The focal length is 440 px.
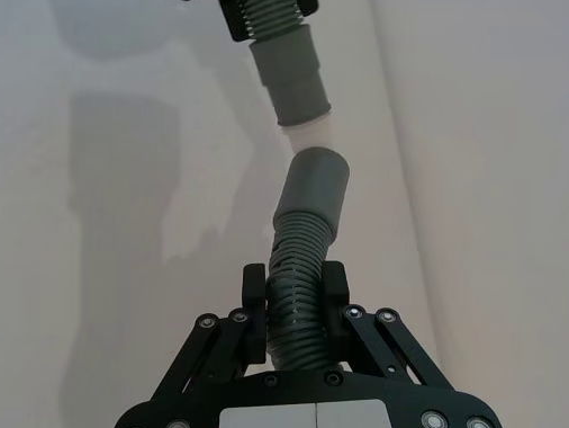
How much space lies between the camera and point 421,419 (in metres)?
0.103

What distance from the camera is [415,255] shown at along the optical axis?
0.283 metres

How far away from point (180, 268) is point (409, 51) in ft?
0.788

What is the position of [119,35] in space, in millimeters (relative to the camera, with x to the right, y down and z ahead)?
(-72, -78, 195)

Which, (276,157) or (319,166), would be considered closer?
(319,166)

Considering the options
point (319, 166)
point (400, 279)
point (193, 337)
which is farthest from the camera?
point (400, 279)

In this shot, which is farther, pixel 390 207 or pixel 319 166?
pixel 390 207

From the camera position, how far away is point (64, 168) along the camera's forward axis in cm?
17.0

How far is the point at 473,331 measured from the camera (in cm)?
30.5

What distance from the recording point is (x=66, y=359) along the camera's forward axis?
0.510 ft

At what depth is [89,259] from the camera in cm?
16.8

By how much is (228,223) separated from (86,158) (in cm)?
6.7

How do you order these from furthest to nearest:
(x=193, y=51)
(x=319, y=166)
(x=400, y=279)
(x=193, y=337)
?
(x=400, y=279) > (x=193, y=51) > (x=319, y=166) > (x=193, y=337)

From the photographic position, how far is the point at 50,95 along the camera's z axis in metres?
0.172

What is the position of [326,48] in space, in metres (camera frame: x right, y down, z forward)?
(0.026, -0.101, 0.275)

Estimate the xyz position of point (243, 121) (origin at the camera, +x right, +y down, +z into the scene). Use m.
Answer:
(-0.021, -0.047, 0.225)

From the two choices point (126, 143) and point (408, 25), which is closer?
point (126, 143)

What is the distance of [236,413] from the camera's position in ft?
0.337

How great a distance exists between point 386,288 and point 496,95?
0.184 metres

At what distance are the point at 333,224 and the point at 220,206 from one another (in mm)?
60

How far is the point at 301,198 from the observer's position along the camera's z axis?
171 mm

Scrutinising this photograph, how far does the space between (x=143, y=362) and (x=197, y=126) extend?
107 millimetres

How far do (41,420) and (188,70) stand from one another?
15.9cm
